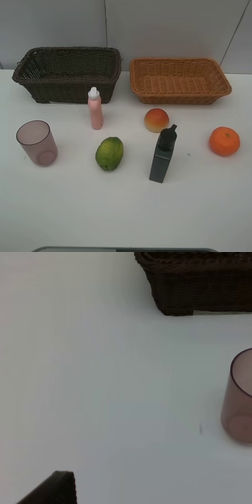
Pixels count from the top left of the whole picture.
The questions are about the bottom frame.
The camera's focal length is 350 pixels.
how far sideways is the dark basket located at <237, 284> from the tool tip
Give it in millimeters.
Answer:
97 millimeters right
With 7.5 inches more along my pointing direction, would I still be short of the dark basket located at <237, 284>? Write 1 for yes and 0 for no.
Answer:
1
